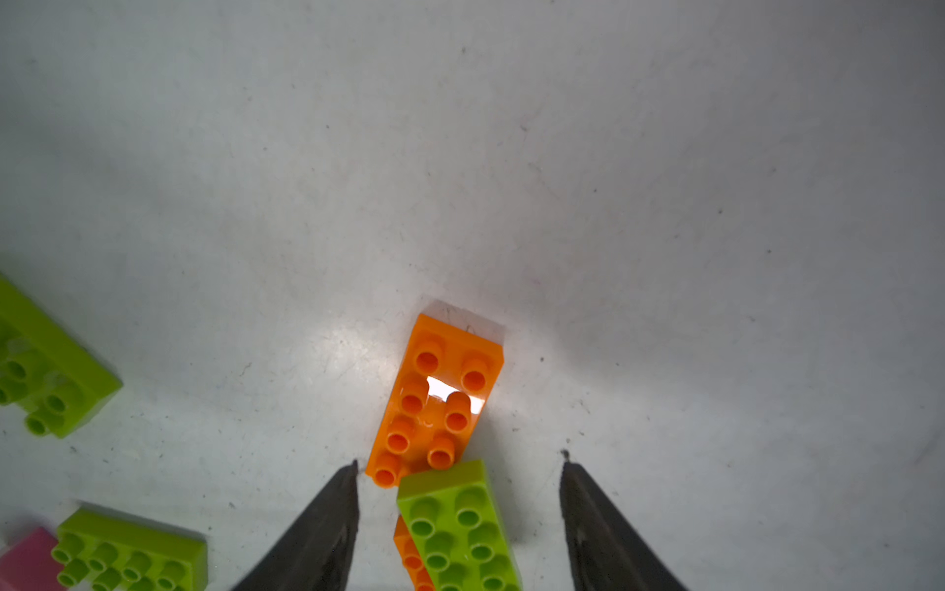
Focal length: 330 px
**Quick one: gripper-relative move to the lime-green brick at (448, 506), all three components? Reply in plain English.**
6 millimetres to the left, 24 millimetres down and 10 millimetres forward, relative to the hand.

**Moving forward 50 millimetres along where it's aimed, does the hand stay short of the lime brick at (113, 552)? Yes or no?**
No.

**find the forward offset of the orange brick at (451, 366) from the fingertips along the gripper's pointing direction
Reply in plain English.**
28 millimetres in the pointing direction.

**Need the left-right offset of the lime brick at (113, 552) wrt the fingertips. Reply in plain English.**
Maybe 163 millimetres to the left.

**How far apart sideways are the gripper tips and the orange brick at (451, 366), and in what direction? Reply in plain English.**
5 millimetres to the left, roughly.

